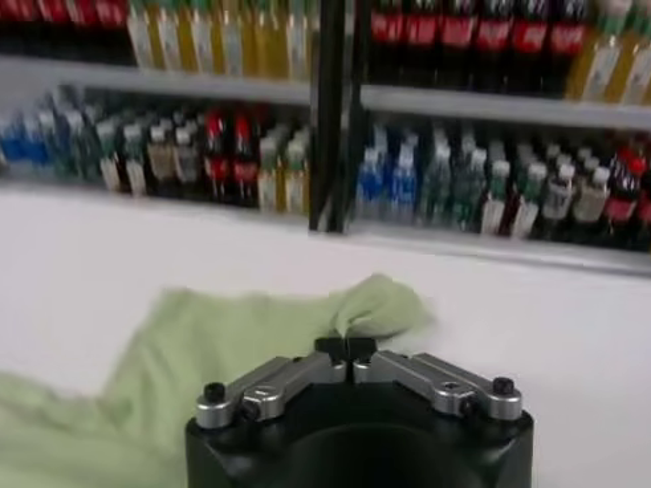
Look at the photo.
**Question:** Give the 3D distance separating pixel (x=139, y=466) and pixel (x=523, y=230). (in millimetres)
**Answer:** 1013 millimetres

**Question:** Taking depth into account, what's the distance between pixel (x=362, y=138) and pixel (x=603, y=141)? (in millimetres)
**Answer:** 599 millimetres

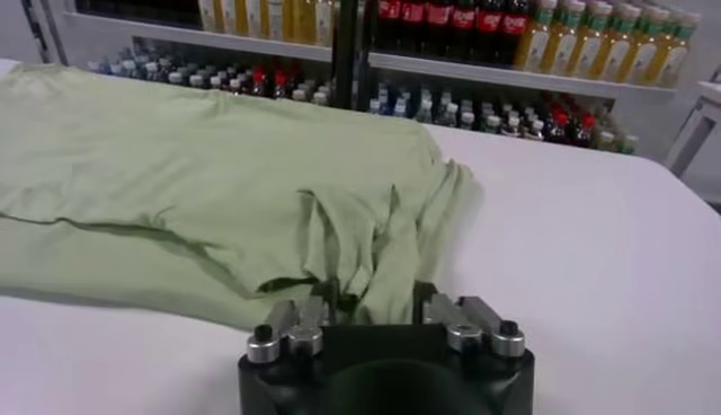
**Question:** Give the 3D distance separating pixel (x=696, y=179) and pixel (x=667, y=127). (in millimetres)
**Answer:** 1125 millimetres

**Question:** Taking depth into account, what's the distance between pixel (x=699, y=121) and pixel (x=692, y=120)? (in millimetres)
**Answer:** 15 millimetres

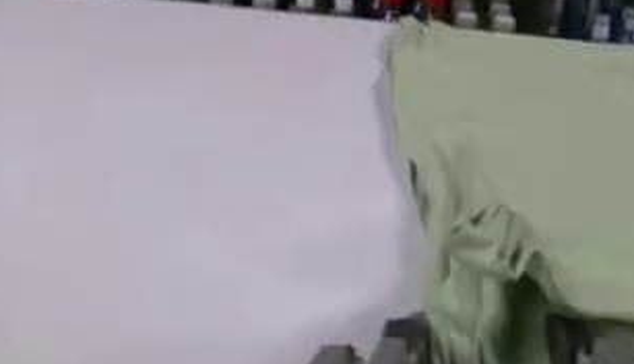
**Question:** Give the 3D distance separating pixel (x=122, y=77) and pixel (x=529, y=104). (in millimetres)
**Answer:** 232 millimetres

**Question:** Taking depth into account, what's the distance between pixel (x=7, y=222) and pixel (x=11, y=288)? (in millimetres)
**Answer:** 41 millimetres

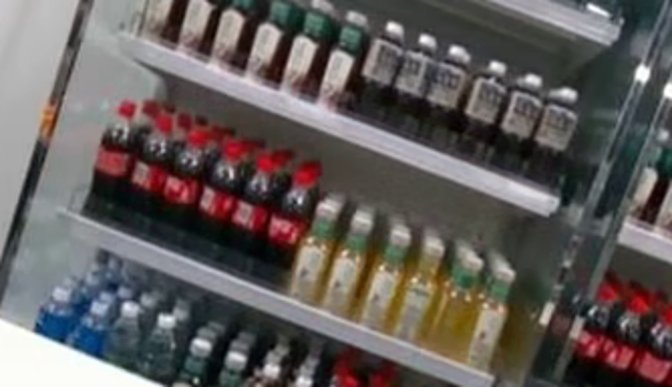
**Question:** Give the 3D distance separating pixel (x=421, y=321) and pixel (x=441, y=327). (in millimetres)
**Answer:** 40 millimetres

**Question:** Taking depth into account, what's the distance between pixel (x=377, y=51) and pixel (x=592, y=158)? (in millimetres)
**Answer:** 443 millimetres

